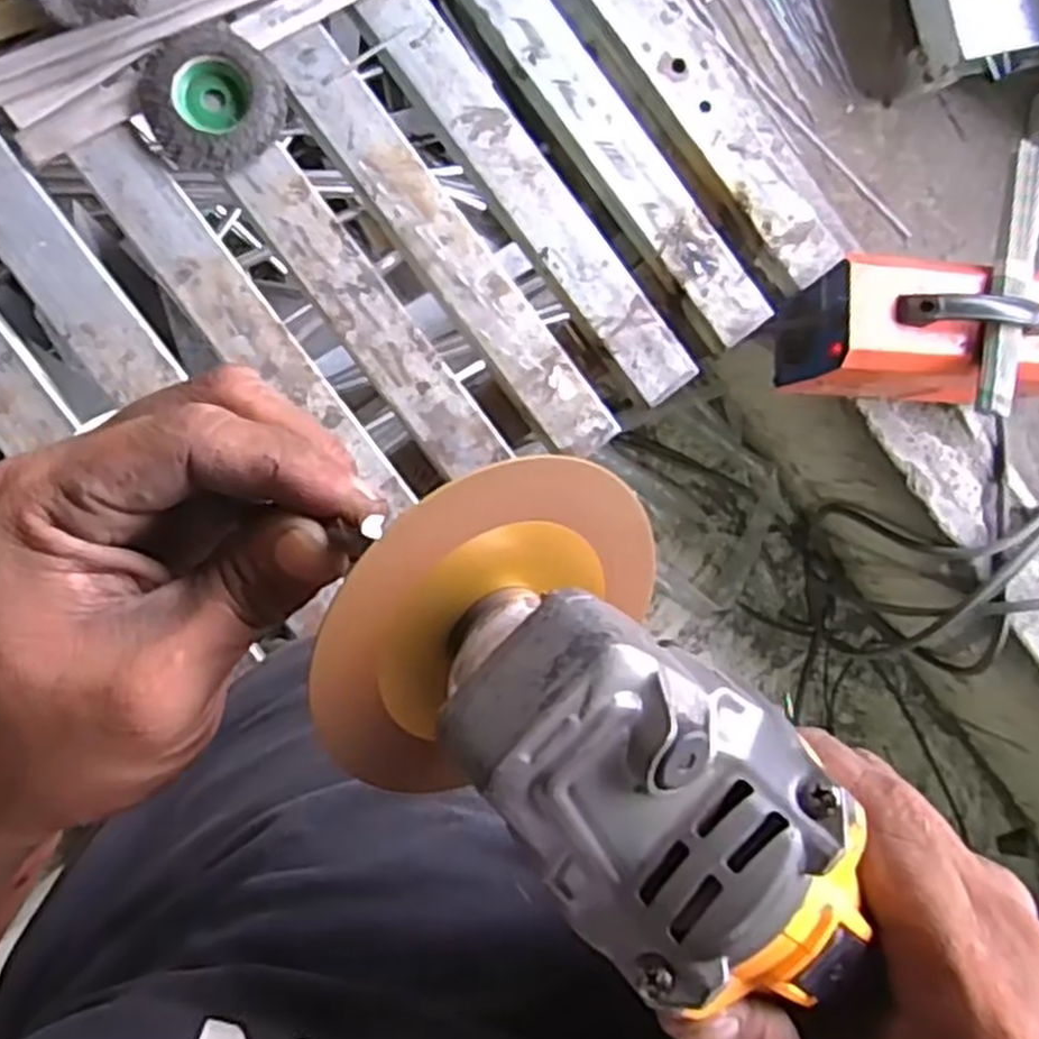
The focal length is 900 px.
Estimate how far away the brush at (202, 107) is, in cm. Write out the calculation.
Opposite edges: (214, 21), (214, 175)
Actual span across the view ≈ 10.7 cm
Span in the image = 175 - 21 = 154 px
Distance = focal length · actual span / span in the image = 900 · 10.7 / 154 = 62.5 cm
